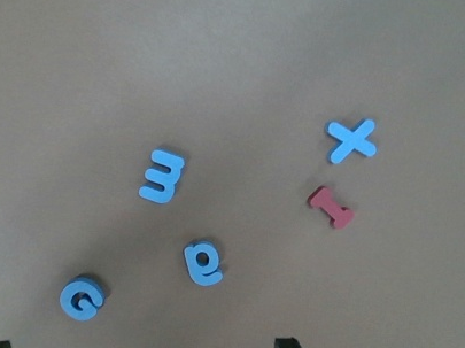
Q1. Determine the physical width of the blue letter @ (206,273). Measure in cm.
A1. 2.4 cm

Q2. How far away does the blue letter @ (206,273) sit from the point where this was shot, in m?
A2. 0.331 m

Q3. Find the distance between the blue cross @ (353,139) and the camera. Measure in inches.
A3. 12.0 in

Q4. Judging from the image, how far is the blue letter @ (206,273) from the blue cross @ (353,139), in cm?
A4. 14.1 cm

